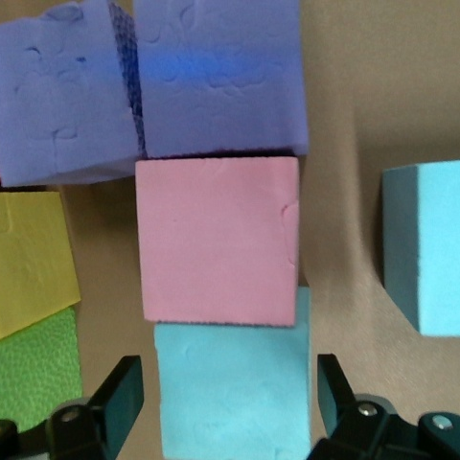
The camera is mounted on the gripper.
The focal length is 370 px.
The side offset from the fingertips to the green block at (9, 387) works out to 103 mm to the left.
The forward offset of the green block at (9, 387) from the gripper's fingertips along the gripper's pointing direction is 6 mm.
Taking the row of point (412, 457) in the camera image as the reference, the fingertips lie above it.
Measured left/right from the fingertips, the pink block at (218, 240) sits 3 mm to the left.
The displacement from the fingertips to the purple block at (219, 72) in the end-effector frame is 1 mm to the left, 119 mm up and 20 mm back.
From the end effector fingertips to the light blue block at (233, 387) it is 22 mm.
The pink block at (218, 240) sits 137 mm from the camera.
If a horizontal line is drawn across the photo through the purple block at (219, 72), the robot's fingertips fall below it.
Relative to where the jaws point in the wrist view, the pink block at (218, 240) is 59 mm up.
